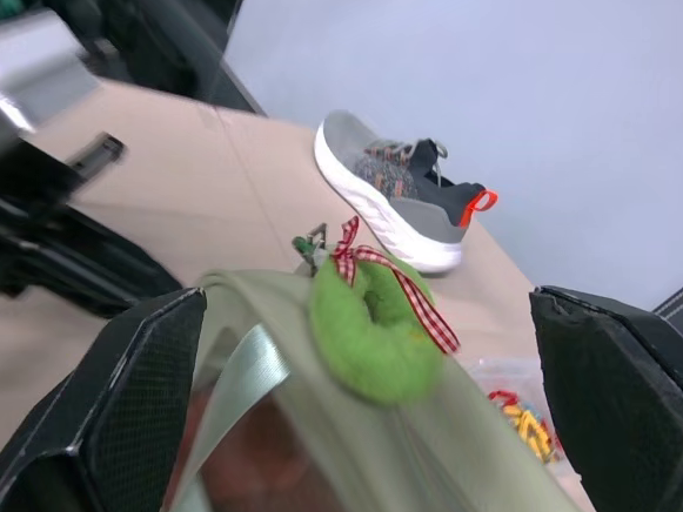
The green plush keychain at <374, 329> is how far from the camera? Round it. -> It's about 17 centimeters away.
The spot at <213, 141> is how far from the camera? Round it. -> It's about 52 centimeters away.
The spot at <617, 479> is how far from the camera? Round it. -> It's about 7 centimeters away.
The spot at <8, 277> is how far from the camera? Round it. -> It's about 17 centimeters away.
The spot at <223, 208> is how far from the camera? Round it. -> It's about 44 centimeters away.
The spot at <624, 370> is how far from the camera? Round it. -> It's about 7 centimeters away.
